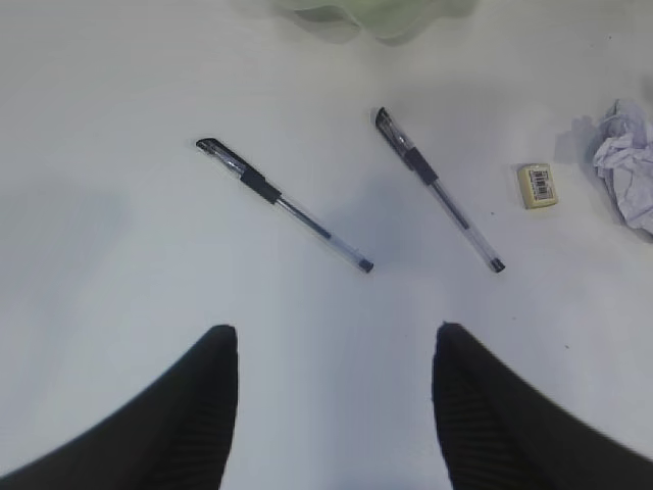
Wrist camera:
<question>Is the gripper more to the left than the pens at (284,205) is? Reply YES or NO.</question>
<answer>NO</answer>
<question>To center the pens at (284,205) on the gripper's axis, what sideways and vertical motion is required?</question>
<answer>Move 34 mm to the left and 39 mm down.</answer>
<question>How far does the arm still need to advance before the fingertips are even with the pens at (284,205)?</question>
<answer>I'd say 235 mm.</answer>
